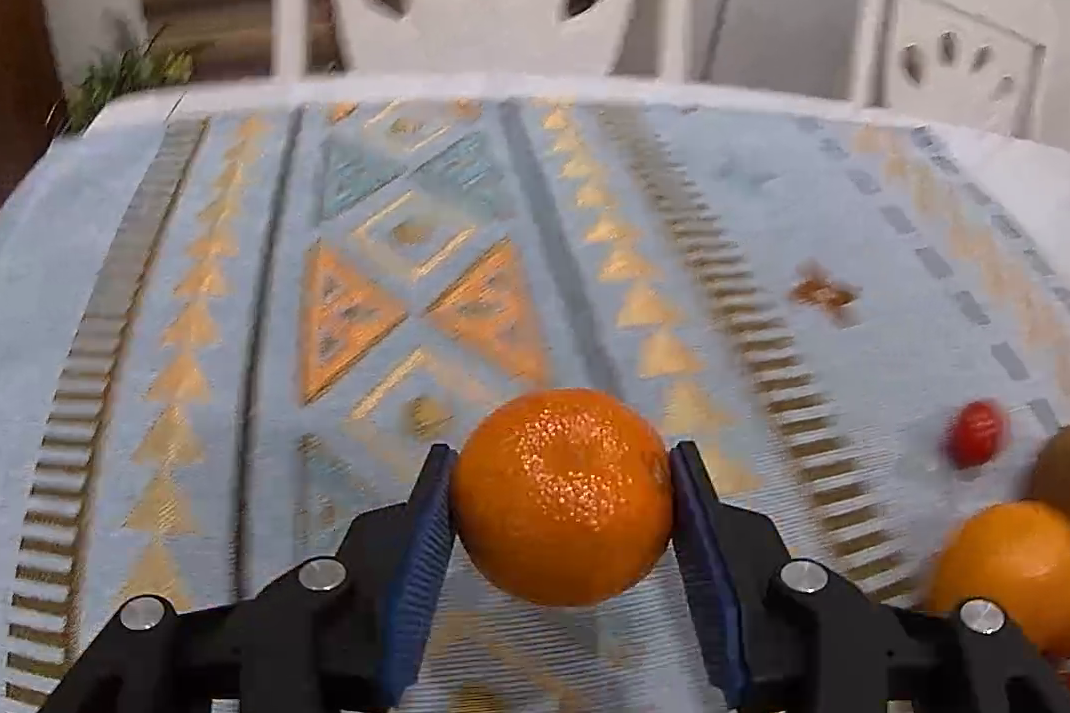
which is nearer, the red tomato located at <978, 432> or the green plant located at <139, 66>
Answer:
the red tomato
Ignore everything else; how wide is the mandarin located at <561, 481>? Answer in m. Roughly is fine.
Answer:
0.04 metres
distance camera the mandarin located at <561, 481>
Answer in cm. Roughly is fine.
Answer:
10 centimetres
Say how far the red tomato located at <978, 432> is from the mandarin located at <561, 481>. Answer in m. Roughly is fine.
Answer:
0.20 metres
